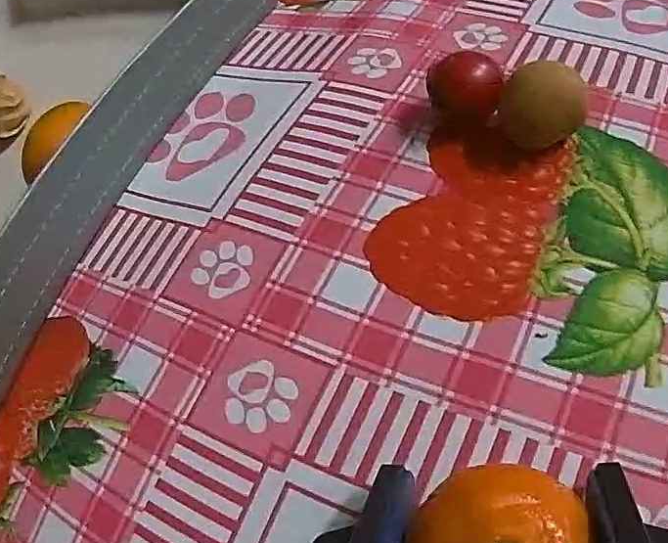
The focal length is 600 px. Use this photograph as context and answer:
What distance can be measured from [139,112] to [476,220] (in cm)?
12.2

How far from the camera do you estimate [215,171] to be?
0.645 ft

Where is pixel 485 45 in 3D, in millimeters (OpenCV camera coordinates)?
(51, -83, 204)

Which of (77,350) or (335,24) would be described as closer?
(77,350)

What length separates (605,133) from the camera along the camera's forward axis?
0.168m

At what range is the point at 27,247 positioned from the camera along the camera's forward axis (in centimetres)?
16.8

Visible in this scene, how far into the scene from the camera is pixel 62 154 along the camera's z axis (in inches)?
6.77

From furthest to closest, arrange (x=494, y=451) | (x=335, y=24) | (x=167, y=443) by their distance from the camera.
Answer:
(x=335, y=24) > (x=167, y=443) > (x=494, y=451)

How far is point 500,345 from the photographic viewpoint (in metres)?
0.139

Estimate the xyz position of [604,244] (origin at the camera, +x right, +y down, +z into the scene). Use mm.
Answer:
(70, -8, 146)

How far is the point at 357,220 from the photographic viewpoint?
0.559ft

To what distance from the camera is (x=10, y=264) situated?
0.533 feet

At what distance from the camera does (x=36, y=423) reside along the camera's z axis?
0.532ft

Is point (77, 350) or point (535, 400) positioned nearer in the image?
point (535, 400)

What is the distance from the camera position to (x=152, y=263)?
182 millimetres

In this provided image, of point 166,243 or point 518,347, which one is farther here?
point 166,243

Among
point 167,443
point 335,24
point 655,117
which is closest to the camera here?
point 167,443

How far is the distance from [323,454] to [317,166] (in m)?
0.089

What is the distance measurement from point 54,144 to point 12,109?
77 mm

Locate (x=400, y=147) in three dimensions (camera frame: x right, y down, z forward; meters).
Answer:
(0.019, -0.038, 0.183)

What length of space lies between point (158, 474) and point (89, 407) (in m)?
0.032

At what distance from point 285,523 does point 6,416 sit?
0.101 meters

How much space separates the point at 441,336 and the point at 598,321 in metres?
0.039
